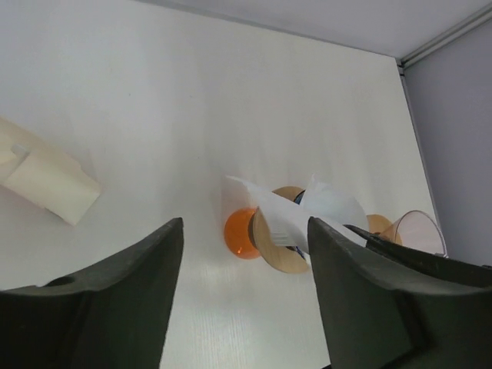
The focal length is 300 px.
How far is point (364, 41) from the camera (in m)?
0.802
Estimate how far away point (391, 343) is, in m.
0.066
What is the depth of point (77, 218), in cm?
41.0
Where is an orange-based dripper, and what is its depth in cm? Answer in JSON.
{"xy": [236, 230], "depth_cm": 49.1}
